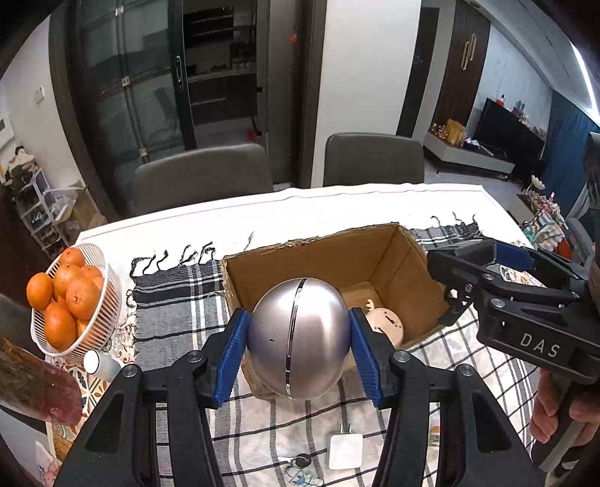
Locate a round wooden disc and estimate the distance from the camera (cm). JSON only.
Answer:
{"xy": [386, 326], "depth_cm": 30.2}

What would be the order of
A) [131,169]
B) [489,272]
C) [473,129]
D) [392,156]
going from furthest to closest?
1. [473,129]
2. [131,169]
3. [392,156]
4. [489,272]

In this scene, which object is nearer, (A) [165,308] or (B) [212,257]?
(A) [165,308]

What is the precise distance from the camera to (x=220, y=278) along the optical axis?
39.4 centimetres

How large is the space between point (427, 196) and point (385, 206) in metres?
0.179

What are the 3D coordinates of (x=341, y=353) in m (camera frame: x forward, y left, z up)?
(0.103, -0.021, -0.047)

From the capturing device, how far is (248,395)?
27.5 cm

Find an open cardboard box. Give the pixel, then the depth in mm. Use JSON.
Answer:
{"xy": [397, 262], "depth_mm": 308}

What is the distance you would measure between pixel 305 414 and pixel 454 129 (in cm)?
284.7

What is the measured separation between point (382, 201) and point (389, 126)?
112.0 cm

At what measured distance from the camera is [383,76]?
99.7 centimetres

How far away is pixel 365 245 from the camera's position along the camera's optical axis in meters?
0.298

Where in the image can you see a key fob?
(300, 462)

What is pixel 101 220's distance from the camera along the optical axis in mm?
1162

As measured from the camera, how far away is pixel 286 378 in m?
0.100

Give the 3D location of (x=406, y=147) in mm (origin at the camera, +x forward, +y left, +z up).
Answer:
(625, -352, 347)

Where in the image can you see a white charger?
(345,451)

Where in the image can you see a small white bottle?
(99, 365)

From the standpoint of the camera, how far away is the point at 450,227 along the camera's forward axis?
517mm

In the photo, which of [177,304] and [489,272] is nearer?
[489,272]

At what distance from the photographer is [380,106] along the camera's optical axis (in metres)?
1.167

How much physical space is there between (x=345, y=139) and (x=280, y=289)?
59.4 centimetres
